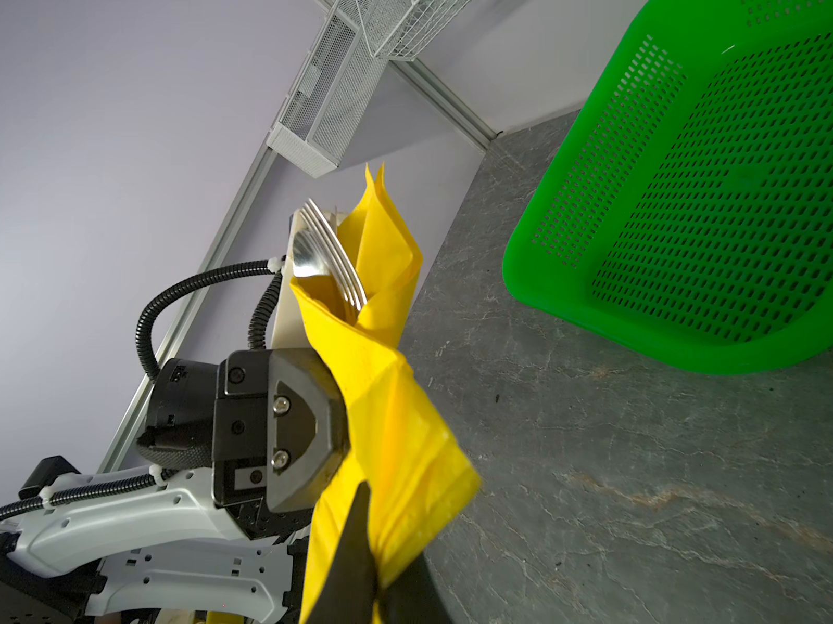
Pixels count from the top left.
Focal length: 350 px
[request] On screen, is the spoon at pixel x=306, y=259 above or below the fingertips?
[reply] above
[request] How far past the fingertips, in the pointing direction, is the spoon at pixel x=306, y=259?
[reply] around 3.4 in
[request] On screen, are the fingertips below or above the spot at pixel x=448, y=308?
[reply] below
